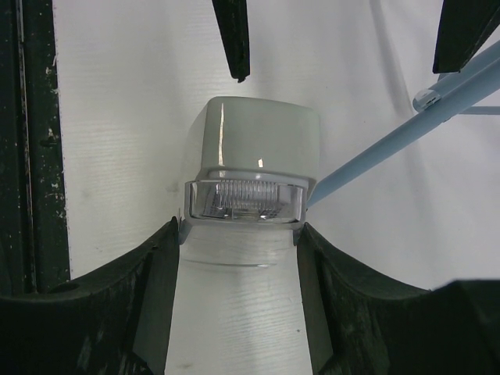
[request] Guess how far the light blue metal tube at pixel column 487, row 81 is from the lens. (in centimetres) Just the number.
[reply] 15.6
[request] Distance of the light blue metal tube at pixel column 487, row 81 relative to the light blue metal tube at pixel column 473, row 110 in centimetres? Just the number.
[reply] 23.7
